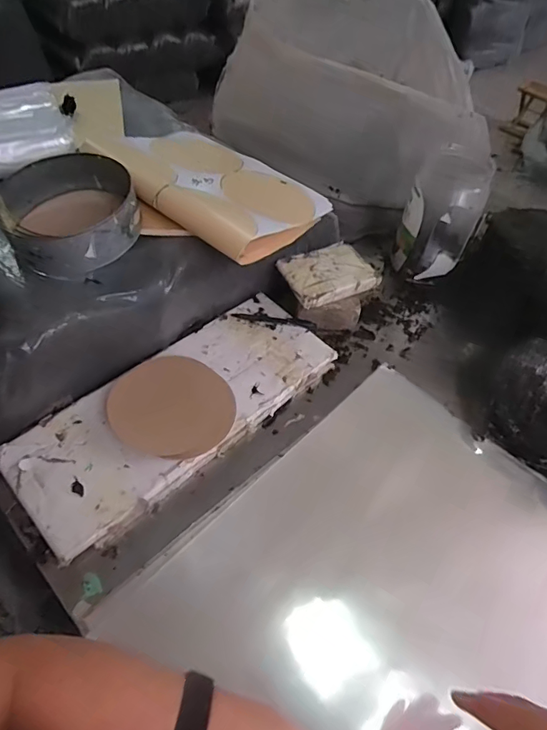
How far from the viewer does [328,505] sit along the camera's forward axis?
1.814 ft

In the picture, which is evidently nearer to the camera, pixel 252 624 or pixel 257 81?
pixel 252 624

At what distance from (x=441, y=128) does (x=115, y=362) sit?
695mm

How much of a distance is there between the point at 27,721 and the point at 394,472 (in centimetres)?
45.0

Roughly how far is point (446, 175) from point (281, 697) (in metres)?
0.74

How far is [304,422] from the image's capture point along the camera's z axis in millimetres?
641

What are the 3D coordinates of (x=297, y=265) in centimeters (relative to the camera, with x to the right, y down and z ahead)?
(3.8, -15.9, 72.4)

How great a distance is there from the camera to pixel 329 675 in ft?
1.56

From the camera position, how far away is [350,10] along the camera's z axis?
1079 mm

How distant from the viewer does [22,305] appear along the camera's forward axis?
57.2 centimetres

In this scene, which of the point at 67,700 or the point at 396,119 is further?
the point at 396,119

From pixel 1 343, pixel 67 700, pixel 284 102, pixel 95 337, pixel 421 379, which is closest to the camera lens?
pixel 67 700

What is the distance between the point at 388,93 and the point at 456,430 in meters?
0.58

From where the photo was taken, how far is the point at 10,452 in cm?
54.9

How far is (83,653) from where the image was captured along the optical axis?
1.019ft

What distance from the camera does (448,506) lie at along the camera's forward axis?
22.76 inches

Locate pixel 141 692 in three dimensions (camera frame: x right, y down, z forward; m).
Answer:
(-0.088, 0.219, 0.302)

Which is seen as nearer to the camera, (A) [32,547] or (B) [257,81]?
(A) [32,547]

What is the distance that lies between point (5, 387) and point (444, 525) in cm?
56.0

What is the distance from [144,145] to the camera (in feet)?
2.47

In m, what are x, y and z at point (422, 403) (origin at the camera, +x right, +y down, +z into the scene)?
(0.222, 0.057, 0.676)

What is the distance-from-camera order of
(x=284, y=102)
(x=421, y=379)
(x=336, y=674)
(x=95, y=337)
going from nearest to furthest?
(x=336, y=674) < (x=95, y=337) < (x=421, y=379) < (x=284, y=102)

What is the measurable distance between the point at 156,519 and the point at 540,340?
605 millimetres
